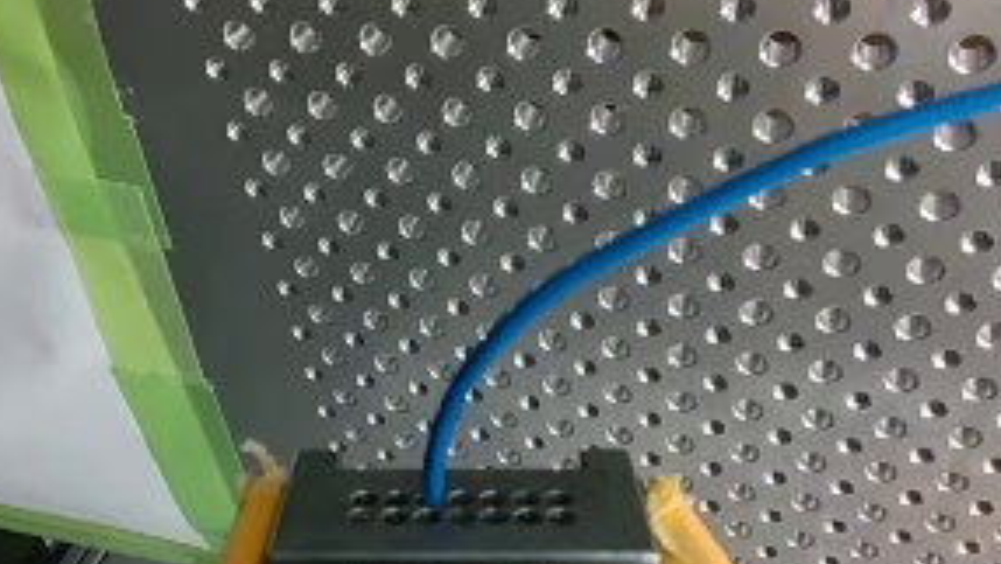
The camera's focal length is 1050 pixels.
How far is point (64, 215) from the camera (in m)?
0.360
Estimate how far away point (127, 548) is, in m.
0.534
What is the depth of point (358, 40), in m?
0.274
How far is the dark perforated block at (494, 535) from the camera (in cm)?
11.0
